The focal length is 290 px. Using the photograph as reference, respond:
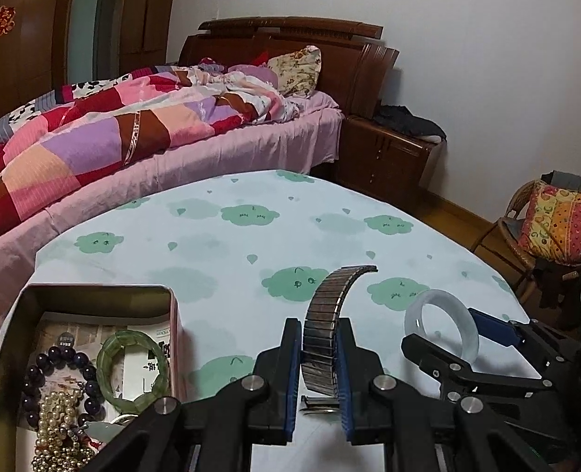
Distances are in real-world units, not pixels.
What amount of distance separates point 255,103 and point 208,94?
212 millimetres

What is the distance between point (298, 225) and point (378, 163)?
1.27 meters

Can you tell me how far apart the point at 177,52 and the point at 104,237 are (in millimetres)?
3244

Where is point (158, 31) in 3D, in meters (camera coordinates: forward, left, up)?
(2.390, 1.538, 2.321)

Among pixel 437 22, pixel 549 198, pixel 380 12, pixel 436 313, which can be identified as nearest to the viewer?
pixel 436 313

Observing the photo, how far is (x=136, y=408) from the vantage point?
143 millimetres

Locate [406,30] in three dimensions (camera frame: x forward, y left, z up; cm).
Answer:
(132.5, -66.8, 127.9)

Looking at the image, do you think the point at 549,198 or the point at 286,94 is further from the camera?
the point at 286,94

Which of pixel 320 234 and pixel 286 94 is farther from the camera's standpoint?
pixel 286 94

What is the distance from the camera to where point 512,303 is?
0.856 ft

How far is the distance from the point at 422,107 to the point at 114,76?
2867 millimetres

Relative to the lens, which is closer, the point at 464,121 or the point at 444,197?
the point at 464,121

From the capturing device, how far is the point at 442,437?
0.06m

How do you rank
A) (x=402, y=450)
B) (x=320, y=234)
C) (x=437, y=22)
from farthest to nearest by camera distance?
1. (x=437, y=22)
2. (x=320, y=234)
3. (x=402, y=450)

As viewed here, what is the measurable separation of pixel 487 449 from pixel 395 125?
1602mm

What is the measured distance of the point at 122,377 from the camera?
6.62 inches

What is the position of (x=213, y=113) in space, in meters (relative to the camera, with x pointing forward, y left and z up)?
(1.035, 0.311, 0.482)

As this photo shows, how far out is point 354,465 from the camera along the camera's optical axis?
0.14 m

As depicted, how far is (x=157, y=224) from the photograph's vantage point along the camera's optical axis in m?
0.31

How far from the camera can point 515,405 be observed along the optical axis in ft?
0.28

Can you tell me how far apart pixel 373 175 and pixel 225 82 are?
932mm

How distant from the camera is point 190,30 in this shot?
2.31 meters

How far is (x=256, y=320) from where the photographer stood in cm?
23.4
